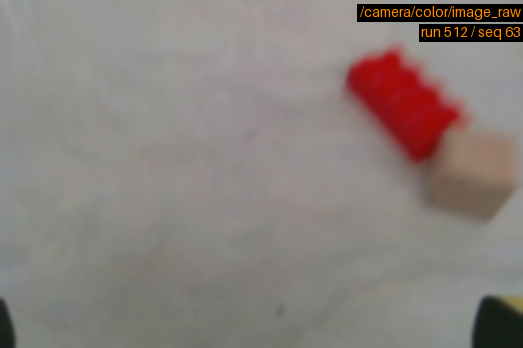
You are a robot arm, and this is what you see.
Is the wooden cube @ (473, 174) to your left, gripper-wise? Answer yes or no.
no
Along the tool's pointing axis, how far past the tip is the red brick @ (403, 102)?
0.16 meters
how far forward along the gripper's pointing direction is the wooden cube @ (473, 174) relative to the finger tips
0.11 meters
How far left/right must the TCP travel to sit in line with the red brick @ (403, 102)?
0.08 meters right
